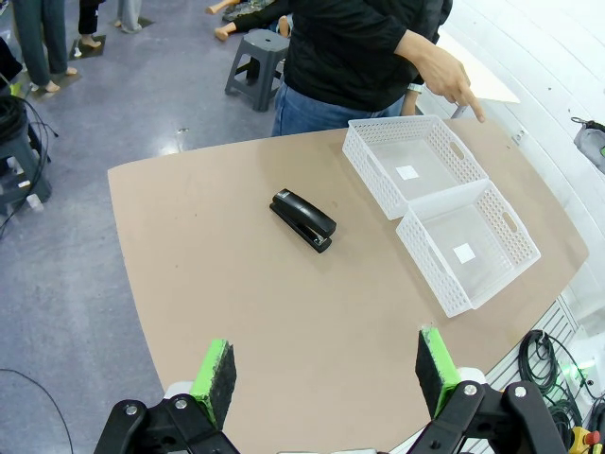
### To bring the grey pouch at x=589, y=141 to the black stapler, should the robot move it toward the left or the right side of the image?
left

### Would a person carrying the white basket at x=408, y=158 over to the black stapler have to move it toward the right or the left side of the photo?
left

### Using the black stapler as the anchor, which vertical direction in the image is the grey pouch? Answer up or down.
up

